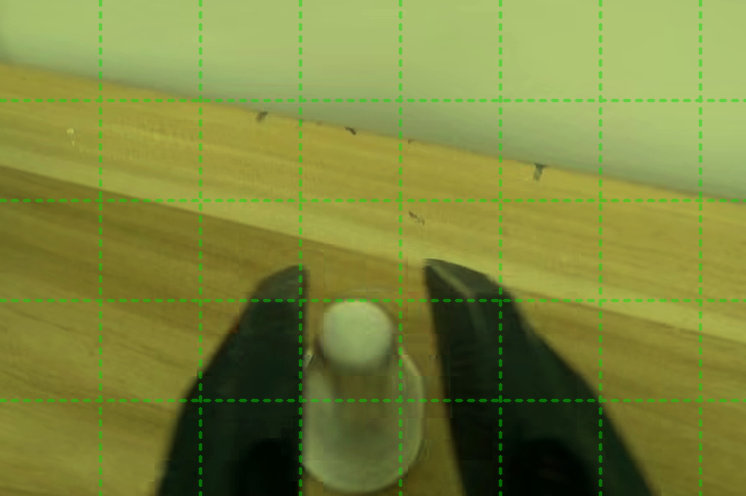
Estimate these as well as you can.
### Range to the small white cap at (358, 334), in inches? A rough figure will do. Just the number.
3

